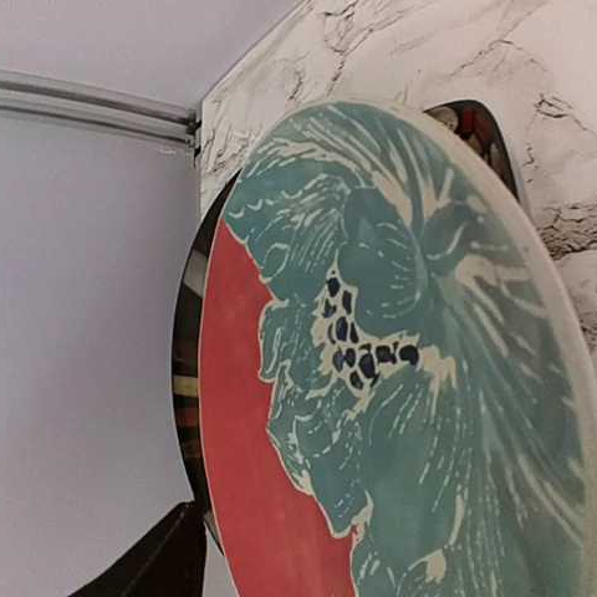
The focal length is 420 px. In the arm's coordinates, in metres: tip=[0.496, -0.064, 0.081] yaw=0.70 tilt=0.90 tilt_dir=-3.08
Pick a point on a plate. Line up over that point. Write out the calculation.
Plate: at (403, 432)
Going straight down, the gripper lands at: (415, 488)
Gap right in the picture ~ -0.006 m
Gap up in the picture ~ 0.016 m
Picture right, in the arm's axes = (cos(yaw), sin(yaw)) = (cos(0.70), sin(0.70)) = (0.765, 0.644)
Picture up, in the arm's axes = (-sin(yaw), cos(yaw)) = (-0.644, 0.765)
Move = gap right * picture right + gap up * picture up = -0.006 * (0.765, 0.644) + 0.016 * (-0.644, 0.765) = (-0.015, 0.008) m
New position = tip + move = (0.496, -0.064) + (-0.015, 0.008) = (0.481, -0.056) m
Distance to move = sqrt((-0.015)**2 + 0.008**2) = 0.017 m
Lined up before moving (within 0.02 m)? 0.017 < 0.02, so yes
